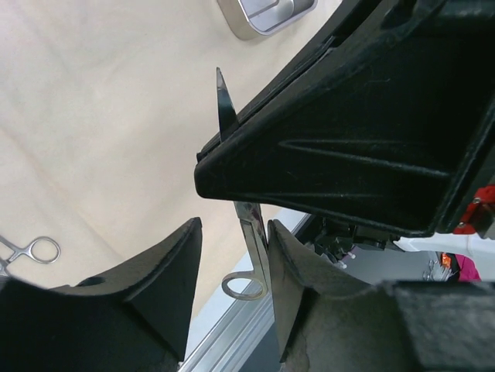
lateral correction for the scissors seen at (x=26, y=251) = Left
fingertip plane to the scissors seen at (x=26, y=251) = 2.1 in
